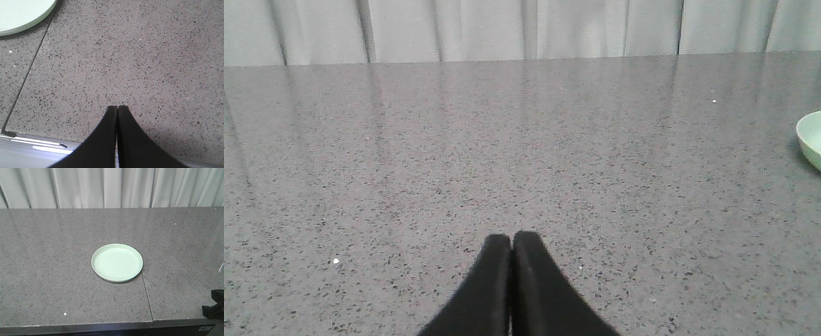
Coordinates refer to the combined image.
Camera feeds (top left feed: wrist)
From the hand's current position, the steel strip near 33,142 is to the left.
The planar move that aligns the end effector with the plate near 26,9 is 14.9 cm to the left and 6.1 cm up.
